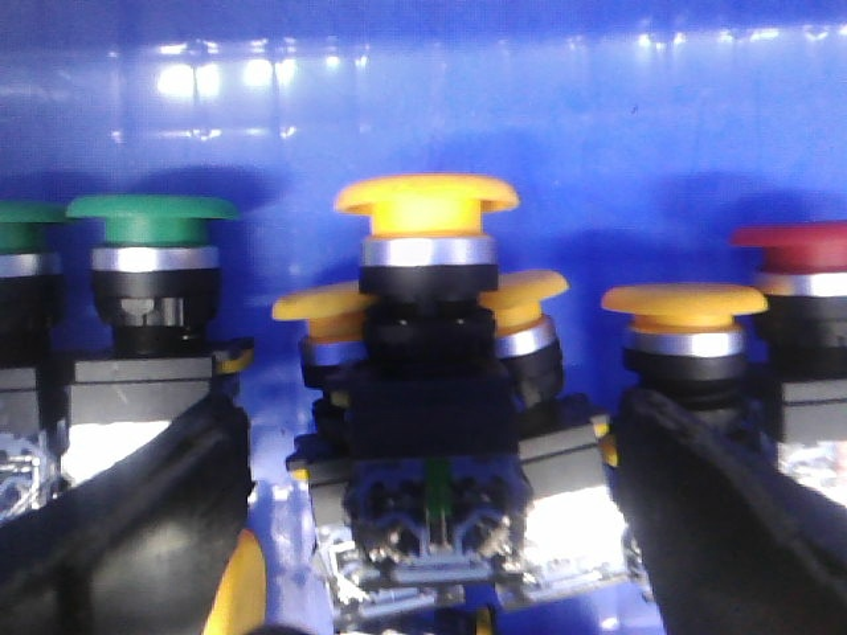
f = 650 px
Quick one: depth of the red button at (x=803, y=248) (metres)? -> 0.158
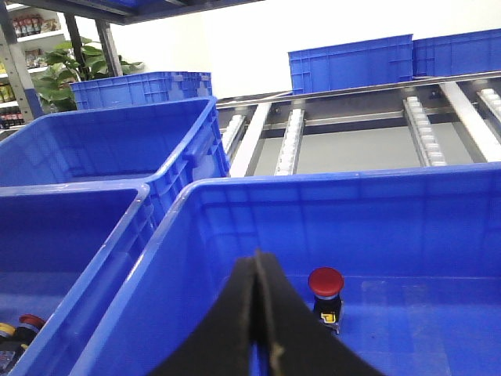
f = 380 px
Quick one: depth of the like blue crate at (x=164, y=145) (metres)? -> 0.853
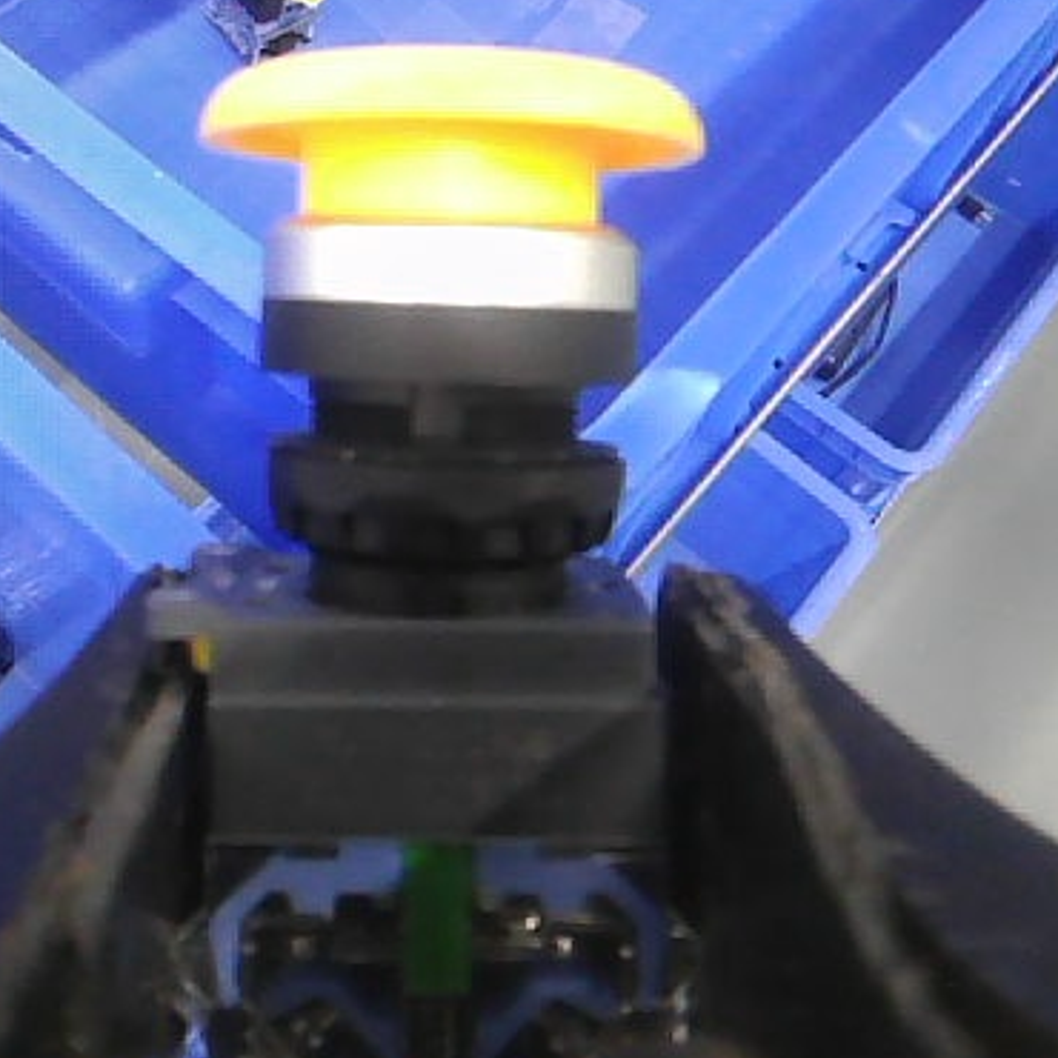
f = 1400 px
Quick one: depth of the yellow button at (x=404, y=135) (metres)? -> 0.103
